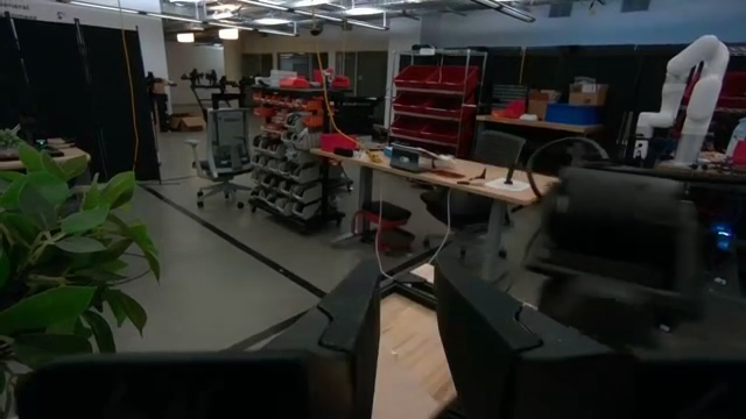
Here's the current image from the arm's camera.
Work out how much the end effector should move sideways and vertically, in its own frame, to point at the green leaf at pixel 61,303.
To line the gripper up with the green leaf at pixel 61,303 in its own frame, it should move 19.3 centimetres left and 6.8 centimetres down.

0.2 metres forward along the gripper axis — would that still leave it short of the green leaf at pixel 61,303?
No.

